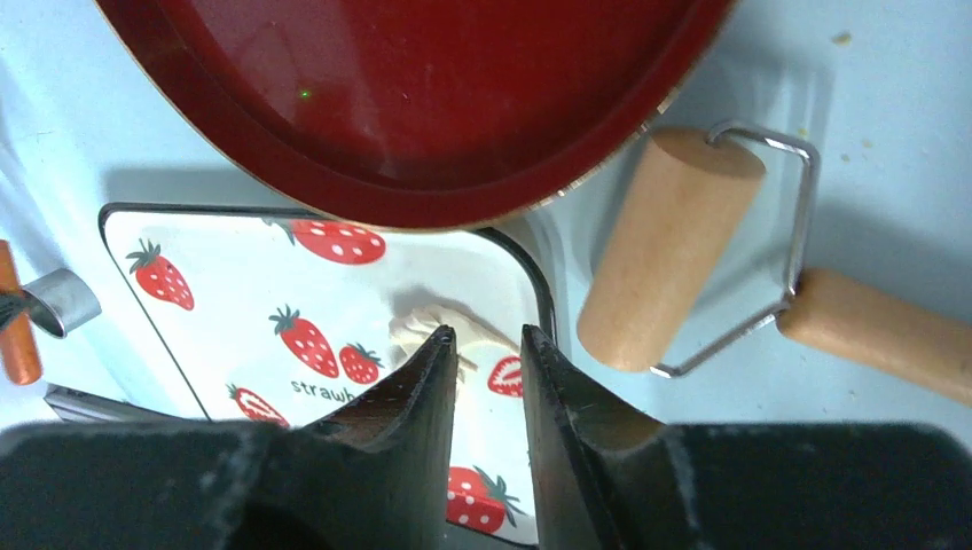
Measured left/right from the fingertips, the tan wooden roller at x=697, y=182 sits sixty-seven millimetres to the right.
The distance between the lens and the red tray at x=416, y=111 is two hundred twenty-four millimetres.
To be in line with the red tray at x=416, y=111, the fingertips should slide thirty-three millimetres to the left.
